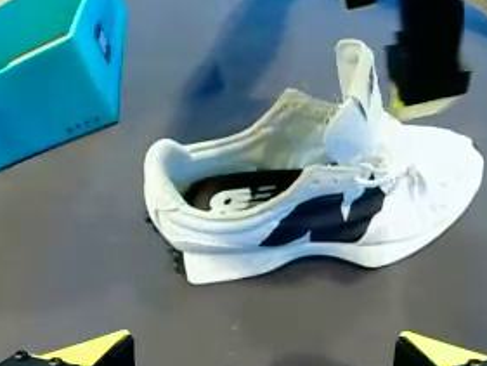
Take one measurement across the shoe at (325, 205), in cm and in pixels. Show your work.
True size ≈ 14.6 cm
Edges: (271, 105), (357, 264)
Size in pixels = √((357 - 271)² + (264 - 105)²) = 181 px
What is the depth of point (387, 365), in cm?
25.2
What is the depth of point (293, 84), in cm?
44.4
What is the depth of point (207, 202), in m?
0.304
